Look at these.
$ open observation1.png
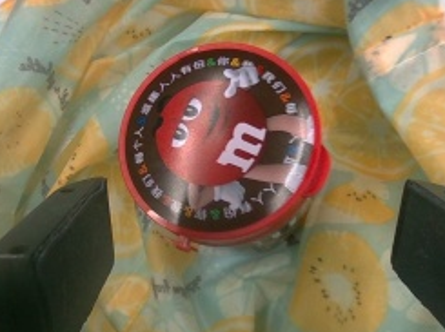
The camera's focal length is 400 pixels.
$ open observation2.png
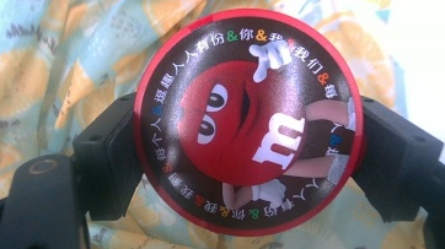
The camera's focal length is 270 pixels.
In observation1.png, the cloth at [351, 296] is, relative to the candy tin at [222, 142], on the right.
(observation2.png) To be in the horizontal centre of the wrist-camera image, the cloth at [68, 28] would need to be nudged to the right.
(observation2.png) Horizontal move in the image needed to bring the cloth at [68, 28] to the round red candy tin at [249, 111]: right.
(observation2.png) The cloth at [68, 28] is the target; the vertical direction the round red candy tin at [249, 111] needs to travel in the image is up.
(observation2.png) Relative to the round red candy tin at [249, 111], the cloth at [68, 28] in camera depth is farther.
